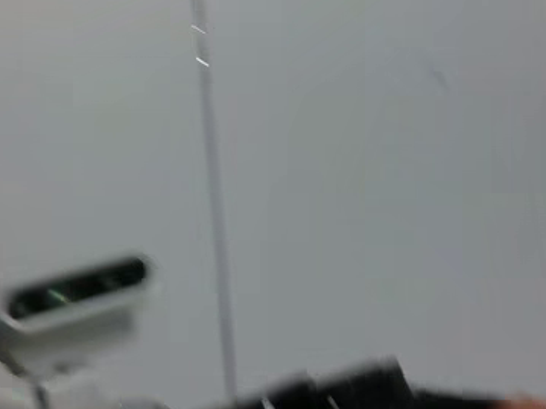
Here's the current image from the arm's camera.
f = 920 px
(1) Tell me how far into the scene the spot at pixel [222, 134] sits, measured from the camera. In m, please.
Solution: 0.835 m
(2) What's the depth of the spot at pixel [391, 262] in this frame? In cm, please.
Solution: 86.6 cm
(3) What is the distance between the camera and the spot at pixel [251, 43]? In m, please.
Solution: 0.846 m
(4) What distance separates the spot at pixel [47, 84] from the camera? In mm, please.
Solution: 799 mm
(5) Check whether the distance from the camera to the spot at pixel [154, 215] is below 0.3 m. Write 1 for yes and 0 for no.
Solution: 0
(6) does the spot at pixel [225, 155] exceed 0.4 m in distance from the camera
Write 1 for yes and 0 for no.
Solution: 1
